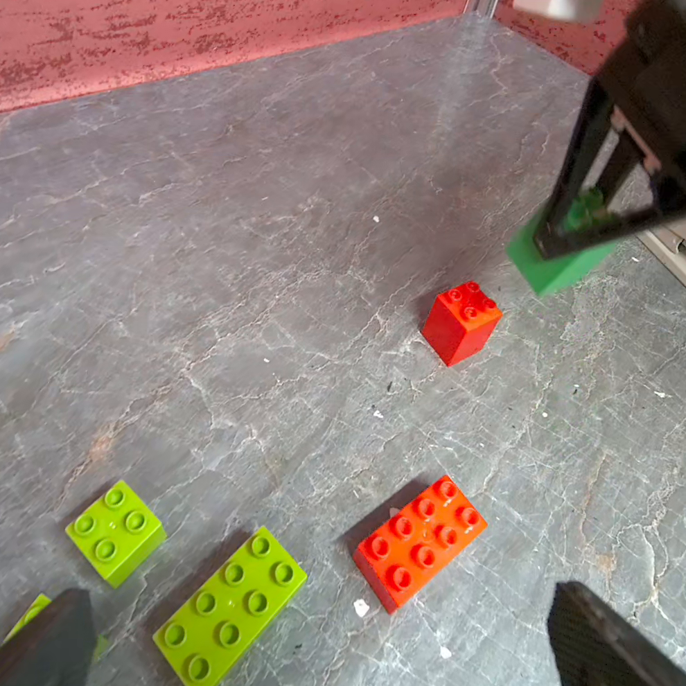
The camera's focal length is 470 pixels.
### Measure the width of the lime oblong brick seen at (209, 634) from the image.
3.1 cm

